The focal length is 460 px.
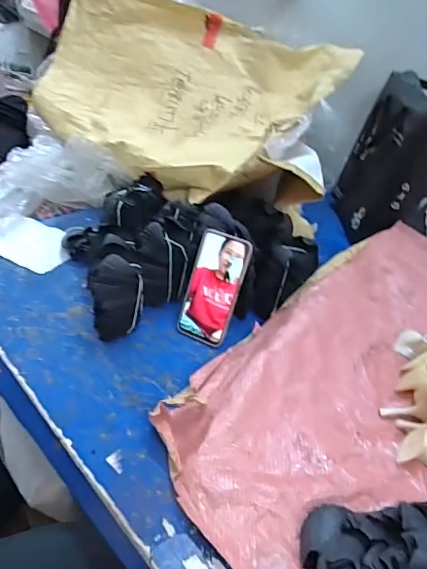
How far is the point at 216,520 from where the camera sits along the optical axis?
1.566 feet

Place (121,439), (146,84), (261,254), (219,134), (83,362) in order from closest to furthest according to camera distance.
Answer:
(121,439)
(83,362)
(261,254)
(219,134)
(146,84)

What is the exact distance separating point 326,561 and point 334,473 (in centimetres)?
11.9

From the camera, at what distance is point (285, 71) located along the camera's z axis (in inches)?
41.94

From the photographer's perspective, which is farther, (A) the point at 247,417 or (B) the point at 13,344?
(B) the point at 13,344

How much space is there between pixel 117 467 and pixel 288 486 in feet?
0.638

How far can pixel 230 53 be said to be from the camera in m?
1.084

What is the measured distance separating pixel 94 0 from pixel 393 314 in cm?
99.9

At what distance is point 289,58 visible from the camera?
3.482ft

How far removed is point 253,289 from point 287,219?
0.429 ft

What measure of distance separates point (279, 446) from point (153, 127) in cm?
76.8

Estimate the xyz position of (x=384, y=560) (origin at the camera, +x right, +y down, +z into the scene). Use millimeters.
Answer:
(155, 251, 415)

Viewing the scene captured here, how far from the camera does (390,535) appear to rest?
440mm

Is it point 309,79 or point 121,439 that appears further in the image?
point 309,79

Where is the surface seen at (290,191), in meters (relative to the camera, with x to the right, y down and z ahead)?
(0.135, -0.162, 0.798)

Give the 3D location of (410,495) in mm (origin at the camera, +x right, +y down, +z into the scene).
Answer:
(223, 239, 517)

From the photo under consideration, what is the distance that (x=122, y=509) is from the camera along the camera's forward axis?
482 millimetres

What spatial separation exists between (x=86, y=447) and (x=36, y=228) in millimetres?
516

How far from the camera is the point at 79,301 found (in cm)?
75.5

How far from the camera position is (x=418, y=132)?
0.823 metres

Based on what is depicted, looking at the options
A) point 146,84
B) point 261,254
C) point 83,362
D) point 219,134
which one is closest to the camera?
point 83,362

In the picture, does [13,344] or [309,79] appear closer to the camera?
[13,344]

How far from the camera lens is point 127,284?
0.652m
